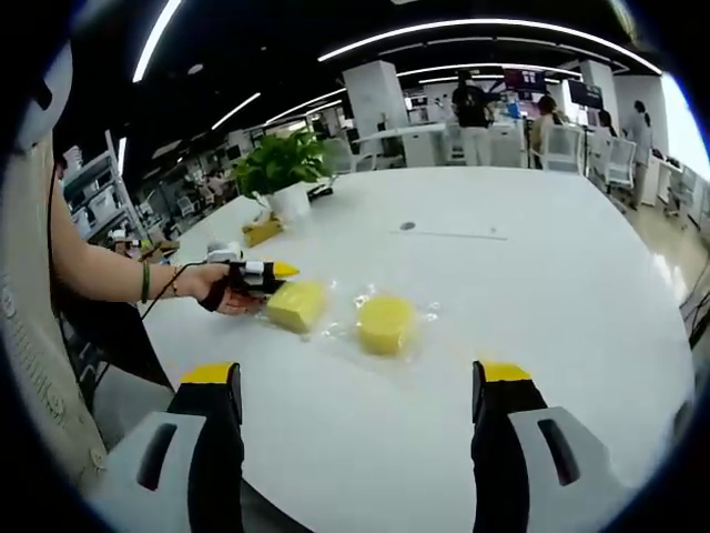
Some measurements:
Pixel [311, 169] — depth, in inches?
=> about 29.5 inches
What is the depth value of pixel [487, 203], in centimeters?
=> about 57.3 centimeters
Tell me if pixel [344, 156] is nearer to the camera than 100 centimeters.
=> nope
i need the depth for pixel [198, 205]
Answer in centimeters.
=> about 486.0 centimeters
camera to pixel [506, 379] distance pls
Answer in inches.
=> about 2.9 inches
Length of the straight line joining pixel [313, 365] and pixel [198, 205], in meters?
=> about 6.247 meters
